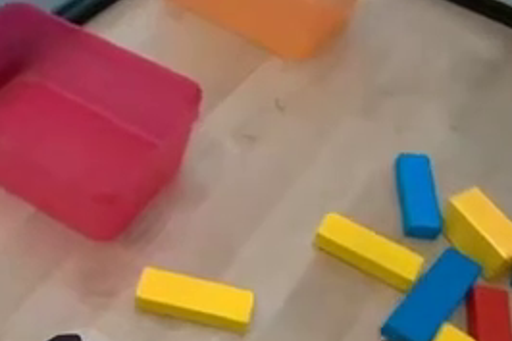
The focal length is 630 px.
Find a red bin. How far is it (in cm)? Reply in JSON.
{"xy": [52, 110], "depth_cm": 51.4}
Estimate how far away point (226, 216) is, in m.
0.469
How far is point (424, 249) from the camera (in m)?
0.467
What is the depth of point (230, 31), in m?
0.598
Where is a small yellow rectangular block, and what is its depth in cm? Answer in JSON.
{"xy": [176, 295], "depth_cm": 40.8}
